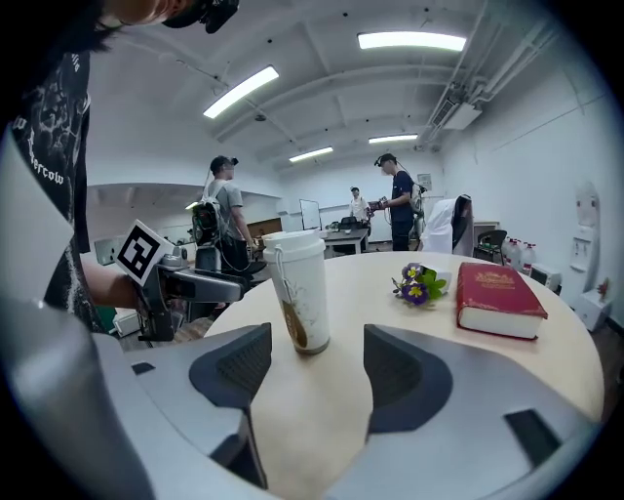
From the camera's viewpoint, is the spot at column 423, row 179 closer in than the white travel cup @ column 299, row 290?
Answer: no
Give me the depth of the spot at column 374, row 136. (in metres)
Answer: About 3.512 m.
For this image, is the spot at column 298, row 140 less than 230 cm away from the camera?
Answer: no
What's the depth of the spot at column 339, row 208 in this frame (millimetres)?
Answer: I'd estimate 4994 mm.
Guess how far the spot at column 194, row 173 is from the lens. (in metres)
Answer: The camera is 2.432 m from the spot at column 194, row 173.
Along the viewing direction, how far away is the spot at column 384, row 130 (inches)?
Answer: 127.1 in, roughly.
